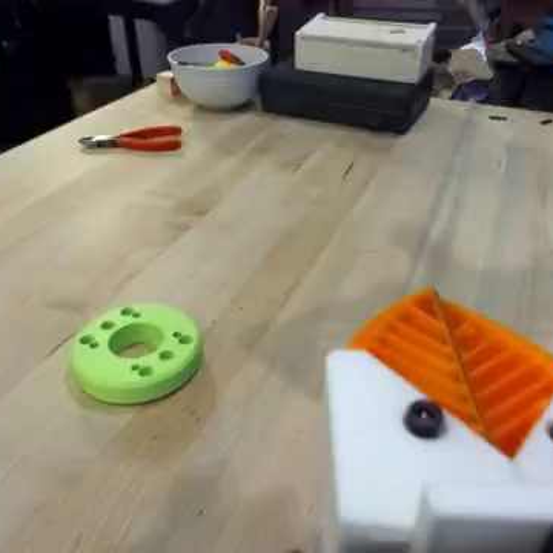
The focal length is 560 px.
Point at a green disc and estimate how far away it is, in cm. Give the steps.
Pixel: (139, 344)
Edges: (72, 354), (200, 354)
Apparent span = 200 - 72 = 128 px
Real span ≈ 8.6 cm
Depth = focal length × real span / apparent span = 560 × 8.6 / 128 = 37.6 cm
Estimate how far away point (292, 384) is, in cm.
39.1
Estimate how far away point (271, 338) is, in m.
0.430
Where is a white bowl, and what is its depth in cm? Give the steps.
Pixel: (220, 89)
Edges: (174, 76), (258, 76)
Apparent span = 258 - 174 = 84 px
Real span ≈ 12.5 cm
Depth = focal length × real span / apparent span = 560 × 12.5 / 84 = 83.3 cm
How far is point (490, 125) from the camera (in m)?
0.828
